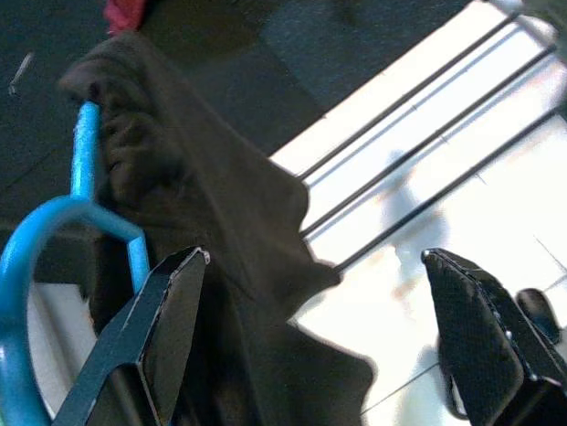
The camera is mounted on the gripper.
<question>the point at (513,263) further than 30 cm from cam</question>
<answer>Yep.</answer>
<question>Range to the dark garment @ (203,224)? A rough figure will do.</question>
<answer>15 cm.</answer>
<question>From the camera's viewpoint, is the point at (428,214) closer in than the point at (446,341)?</question>
<answer>Nope.</answer>
<question>How far is the point at (375,209) from me, looking through this camera? A rough figure will do.</question>
<answer>83 cm.</answer>
<question>Which sits in front relative to the camera, the point at (110,126) or the point at (124,386)?</question>
<answer>The point at (124,386).</answer>
